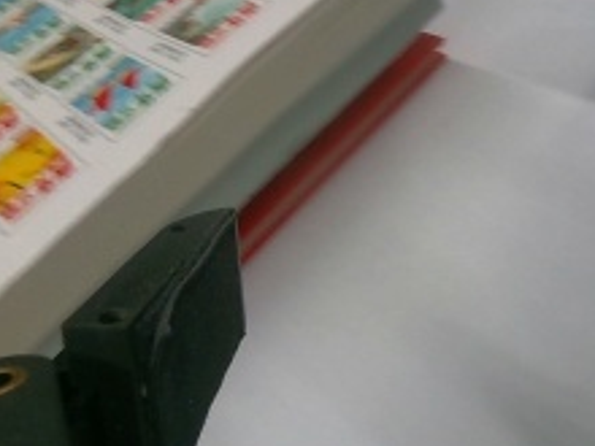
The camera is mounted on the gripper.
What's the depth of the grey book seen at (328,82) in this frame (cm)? 19.1 cm
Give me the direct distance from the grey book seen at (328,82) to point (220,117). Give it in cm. 4.3 cm
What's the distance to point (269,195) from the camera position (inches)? 8.2 in
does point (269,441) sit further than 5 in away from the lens Yes
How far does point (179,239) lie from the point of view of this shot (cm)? 9.0 cm
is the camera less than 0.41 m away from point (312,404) Yes
